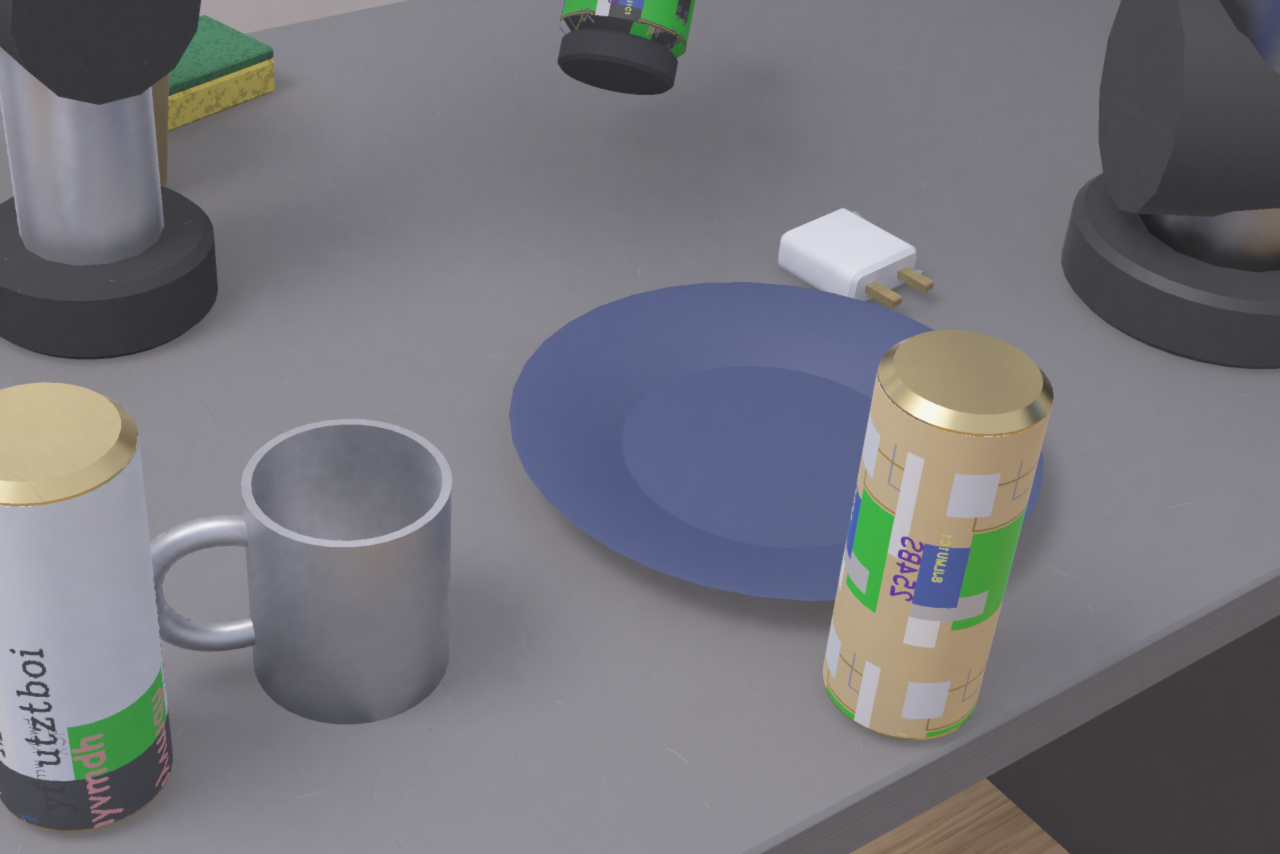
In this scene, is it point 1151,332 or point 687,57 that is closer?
point 1151,332

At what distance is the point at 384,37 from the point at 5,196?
10.04 inches

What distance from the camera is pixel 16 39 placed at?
25.83 inches

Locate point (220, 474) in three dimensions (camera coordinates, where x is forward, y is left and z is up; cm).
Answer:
(69.5, 16.0, -1.8)

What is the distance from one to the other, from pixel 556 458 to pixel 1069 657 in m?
0.20

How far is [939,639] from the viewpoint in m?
0.58

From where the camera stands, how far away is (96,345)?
0.74 m

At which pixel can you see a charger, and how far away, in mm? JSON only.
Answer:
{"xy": [851, 258], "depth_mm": 823}

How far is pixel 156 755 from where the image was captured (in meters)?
0.55

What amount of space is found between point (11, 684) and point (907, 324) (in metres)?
0.42

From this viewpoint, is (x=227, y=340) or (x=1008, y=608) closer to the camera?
(x=1008, y=608)

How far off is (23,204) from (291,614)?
262 millimetres

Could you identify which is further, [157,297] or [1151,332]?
[1151,332]

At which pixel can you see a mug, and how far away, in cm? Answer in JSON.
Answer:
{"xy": [330, 596], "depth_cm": 56.1}

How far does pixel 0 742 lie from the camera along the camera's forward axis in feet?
1.74

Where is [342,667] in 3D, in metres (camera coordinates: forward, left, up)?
(0.579, 0.095, -0.076)

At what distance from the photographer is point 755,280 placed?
2.753 feet

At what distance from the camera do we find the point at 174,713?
59.3 cm

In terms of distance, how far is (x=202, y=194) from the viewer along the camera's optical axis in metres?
0.86
